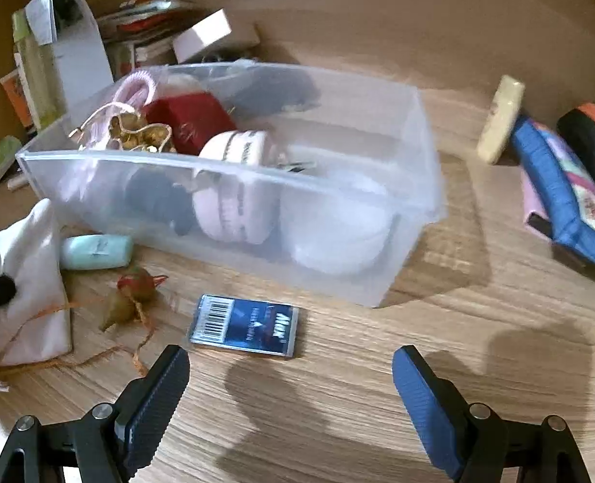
Estimate depth: point (154, 403). Use cm. Reply in plain English.
=> Seen from the camera, point (154, 403) lies at a depth of 7.1 cm.
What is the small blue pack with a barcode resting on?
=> the wooden tabletop
The blue card pack at (245, 325) and the tabletop at (342, 435): which of them is farther from the lens? Reply in plain English.
=> Of the blue card pack at (245, 325) and the tabletop at (342, 435), the more remote from the camera is the blue card pack.
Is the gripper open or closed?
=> The gripper is open.
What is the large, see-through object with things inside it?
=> It is a clear plastic bin.
Please tell me the depth of point (440, 477) as seen from the camera. Use cm. Reply in plain English.
=> Judging by eye, point (440, 477) is 9.2 cm from the camera.
